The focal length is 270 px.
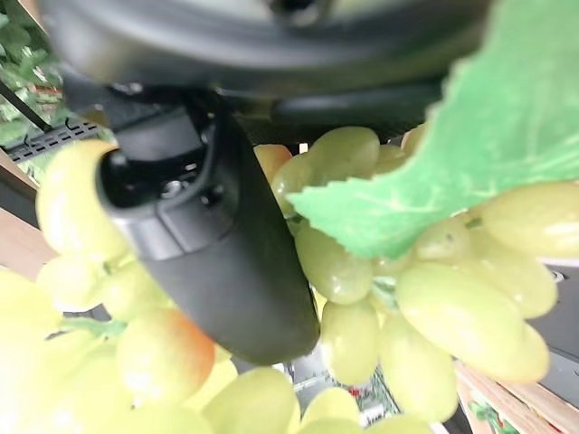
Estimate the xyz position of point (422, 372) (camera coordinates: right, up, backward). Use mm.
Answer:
(42, -47, -86)

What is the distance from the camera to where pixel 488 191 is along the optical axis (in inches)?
2.22

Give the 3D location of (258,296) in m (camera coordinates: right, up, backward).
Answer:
(-0.008, -0.020, -0.074)

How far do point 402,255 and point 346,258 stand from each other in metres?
0.02

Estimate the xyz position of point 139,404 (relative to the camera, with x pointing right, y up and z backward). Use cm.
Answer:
(-3.9, -4.7, -7.1)

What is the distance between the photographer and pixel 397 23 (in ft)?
0.14

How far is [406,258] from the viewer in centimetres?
8.6

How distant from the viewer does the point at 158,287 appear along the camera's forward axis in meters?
0.08

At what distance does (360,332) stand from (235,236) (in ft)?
0.20

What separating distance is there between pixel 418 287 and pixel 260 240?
0.05 metres

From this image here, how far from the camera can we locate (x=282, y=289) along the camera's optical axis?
0.08m

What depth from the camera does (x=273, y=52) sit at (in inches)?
1.75

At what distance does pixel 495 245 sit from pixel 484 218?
1.0 cm

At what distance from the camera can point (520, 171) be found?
0.167ft

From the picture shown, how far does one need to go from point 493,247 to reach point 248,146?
80mm

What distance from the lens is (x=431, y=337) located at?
79 millimetres

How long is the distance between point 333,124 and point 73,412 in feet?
0.34

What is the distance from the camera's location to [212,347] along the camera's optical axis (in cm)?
8.1
